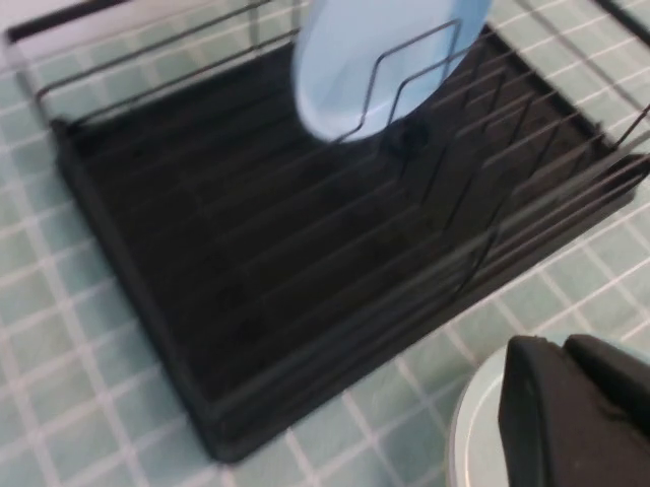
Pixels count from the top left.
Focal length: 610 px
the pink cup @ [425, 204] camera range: Not in the image.
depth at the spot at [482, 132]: 54.8 centimeters.
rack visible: Yes.
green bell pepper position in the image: No green bell pepper in view.
